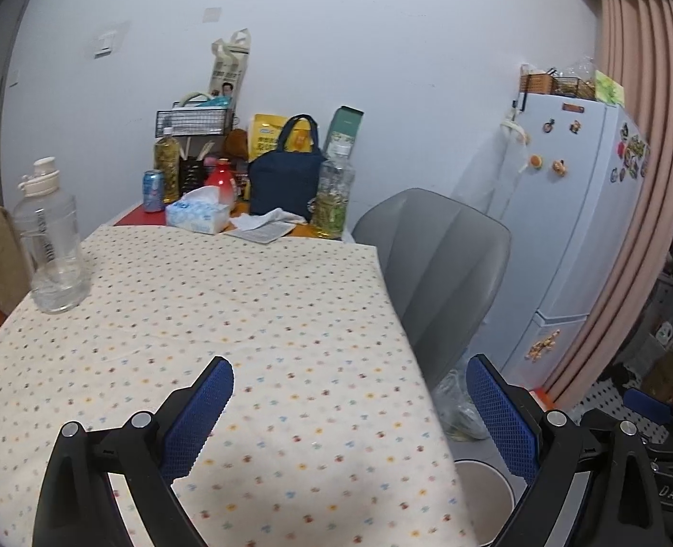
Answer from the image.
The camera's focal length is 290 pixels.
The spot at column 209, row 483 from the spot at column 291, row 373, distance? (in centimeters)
approx 17.0 cm
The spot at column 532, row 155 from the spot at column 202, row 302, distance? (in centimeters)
approx 124.2 cm
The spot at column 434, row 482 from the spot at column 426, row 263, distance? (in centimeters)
approx 64.1 cm
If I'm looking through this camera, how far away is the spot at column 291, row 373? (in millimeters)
340 mm from the camera.
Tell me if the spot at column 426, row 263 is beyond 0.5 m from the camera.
yes
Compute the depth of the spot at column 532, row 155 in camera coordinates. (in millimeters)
Roughly 932 mm from the viewpoint.
